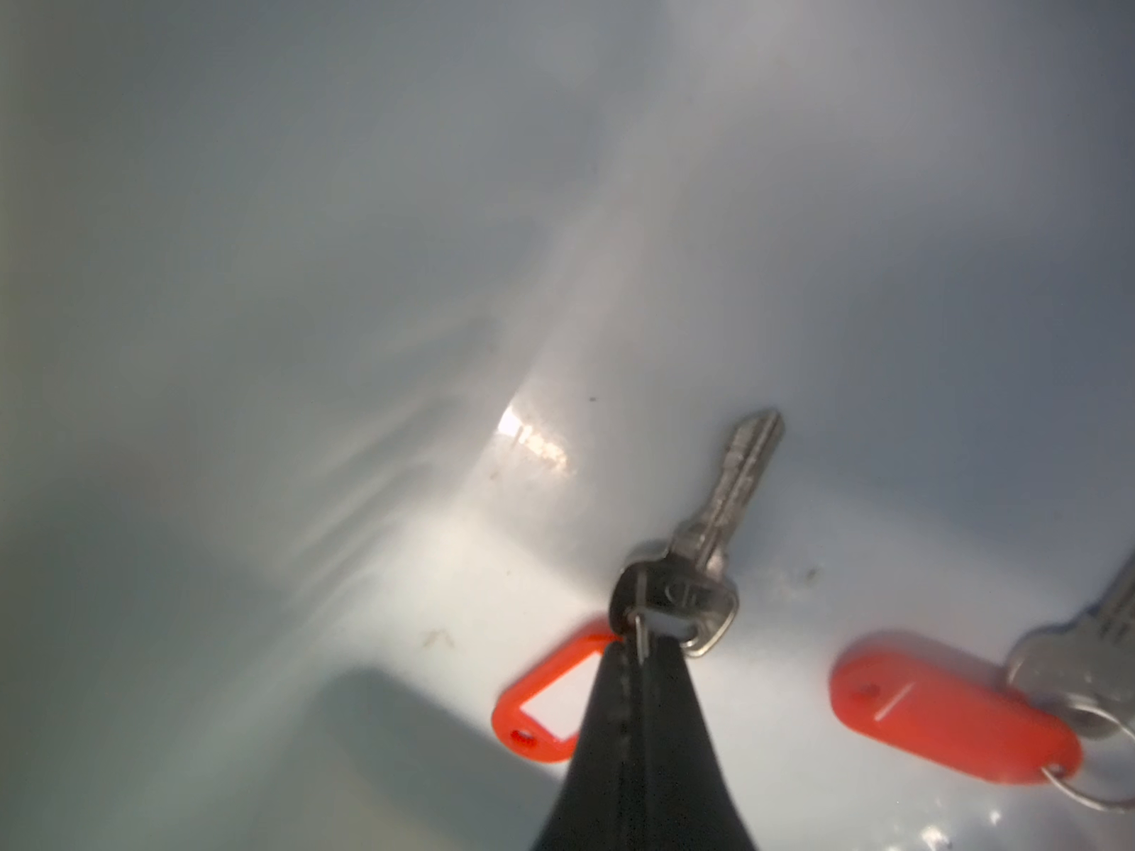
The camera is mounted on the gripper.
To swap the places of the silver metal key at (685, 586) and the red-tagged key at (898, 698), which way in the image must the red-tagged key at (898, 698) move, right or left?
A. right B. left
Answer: B
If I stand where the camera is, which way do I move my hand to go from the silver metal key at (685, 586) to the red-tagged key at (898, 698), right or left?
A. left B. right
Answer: B
